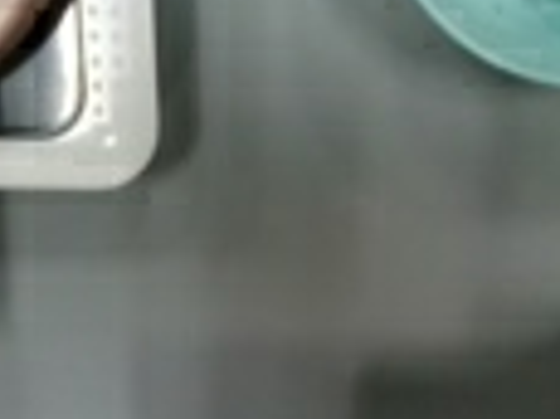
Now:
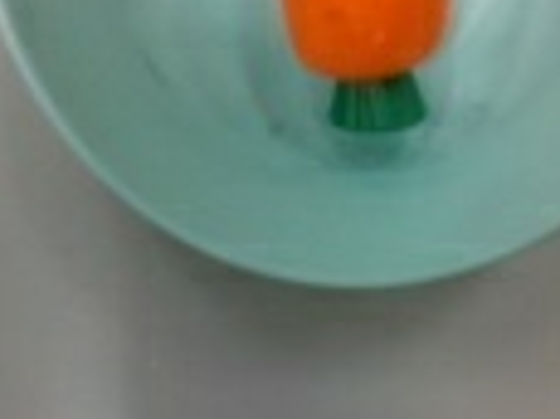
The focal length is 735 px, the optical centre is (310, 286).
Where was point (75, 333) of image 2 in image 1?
[322, 194]
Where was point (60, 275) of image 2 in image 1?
[315, 144]
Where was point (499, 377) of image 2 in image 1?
out of view
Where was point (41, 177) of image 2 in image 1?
[308, 64]
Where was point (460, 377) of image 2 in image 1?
out of view
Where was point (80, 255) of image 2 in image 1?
[332, 127]
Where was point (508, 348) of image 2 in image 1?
out of view
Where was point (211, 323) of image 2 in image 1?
[429, 183]
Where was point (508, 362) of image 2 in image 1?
out of view
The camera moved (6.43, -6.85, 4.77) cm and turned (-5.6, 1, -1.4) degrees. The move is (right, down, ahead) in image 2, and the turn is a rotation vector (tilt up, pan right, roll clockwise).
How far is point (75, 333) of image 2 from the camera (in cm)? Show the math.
Match in image 1: (322, 194)
Lens distortion: small
Corrected for the turn = (322, 194) rotated by (5.6, -1, 1.4) degrees = (312, 120)
Shift in x = 312 - 75 = 237 px
Pixels from centre = 312 - 310 = 2 px
Depth = (focal length * move right - pixels from centre * move ahead) / shift = (735 * 6.43 - 2 * 4.77) / 237 = (4726.05 - 9.54) / 237 = 4716.51 / 237 = 19.9 cm
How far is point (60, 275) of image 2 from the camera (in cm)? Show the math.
Match in image 1: (315, 144)
Lens distortion: small
Corrected for the turn = (315, 144) rotated by (5.6, -1, 1.4) degrees = (307, 68)
Shift in x = 307 - 60 = 247 px
Pixels from centre = 307 - 310 = -3 px
Depth = (focal length * move right - pixels from centre * move ahead) / shift = (735 * 6.43 - (-3) * 4.77) / 247 = (4726.05 - (-14.31)) / 247 = 4740.36 / 247 = 19.2 cm
